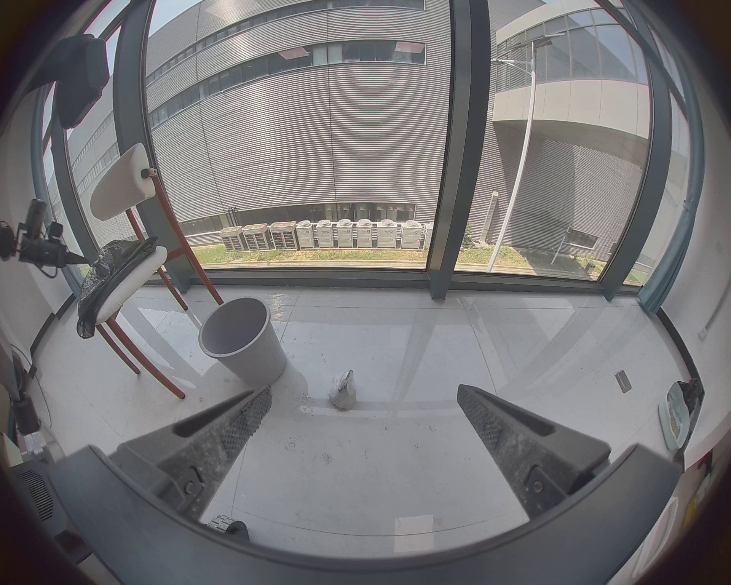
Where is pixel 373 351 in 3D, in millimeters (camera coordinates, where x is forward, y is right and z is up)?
(702, 34, -210)

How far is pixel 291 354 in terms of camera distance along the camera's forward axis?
2.263 feet

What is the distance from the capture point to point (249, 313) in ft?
1.97

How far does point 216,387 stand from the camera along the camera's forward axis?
565 millimetres

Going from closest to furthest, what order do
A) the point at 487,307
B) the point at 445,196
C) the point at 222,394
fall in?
the point at 222,394, the point at 445,196, the point at 487,307

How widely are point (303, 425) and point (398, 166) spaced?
0.95 metres

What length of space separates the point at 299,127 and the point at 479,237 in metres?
0.91

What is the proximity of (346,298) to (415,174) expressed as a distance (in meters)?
0.61

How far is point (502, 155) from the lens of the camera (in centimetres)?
59.8

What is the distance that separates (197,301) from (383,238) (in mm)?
1061

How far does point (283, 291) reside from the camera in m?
0.96

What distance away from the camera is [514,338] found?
0.71 m

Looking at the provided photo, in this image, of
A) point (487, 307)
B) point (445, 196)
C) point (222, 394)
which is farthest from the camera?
point (487, 307)

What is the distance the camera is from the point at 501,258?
89.9 centimetres

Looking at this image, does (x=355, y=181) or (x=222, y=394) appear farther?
(x=355, y=181)

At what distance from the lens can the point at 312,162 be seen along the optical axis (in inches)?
27.03

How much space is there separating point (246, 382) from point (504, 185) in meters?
1.26

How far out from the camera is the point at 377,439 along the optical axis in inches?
18.72

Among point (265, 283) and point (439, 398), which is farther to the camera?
point (265, 283)

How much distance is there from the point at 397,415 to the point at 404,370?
0.15 meters

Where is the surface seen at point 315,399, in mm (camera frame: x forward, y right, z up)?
(566, -151, -332)

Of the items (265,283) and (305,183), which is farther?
(265,283)

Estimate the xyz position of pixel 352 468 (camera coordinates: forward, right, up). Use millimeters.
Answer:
(415, -31, -460)
